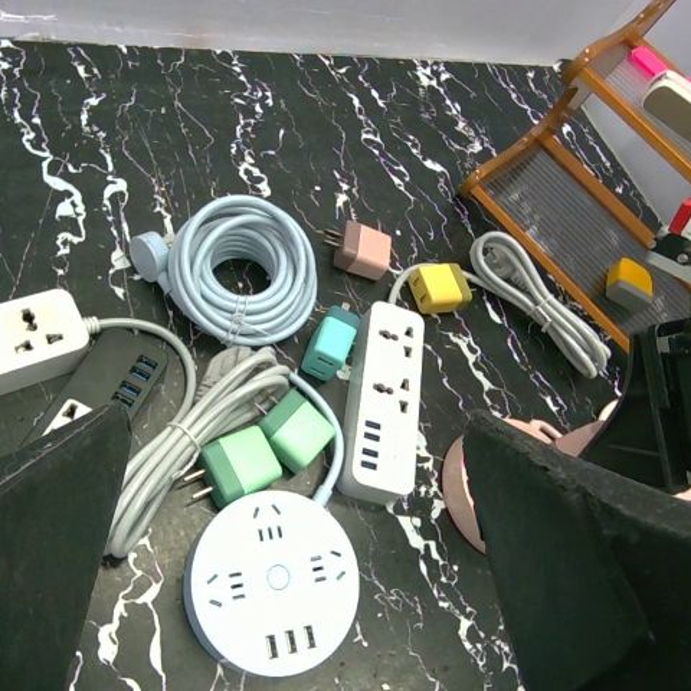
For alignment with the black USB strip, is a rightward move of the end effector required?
no
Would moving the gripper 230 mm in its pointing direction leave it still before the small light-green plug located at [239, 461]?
no
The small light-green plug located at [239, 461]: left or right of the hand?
left
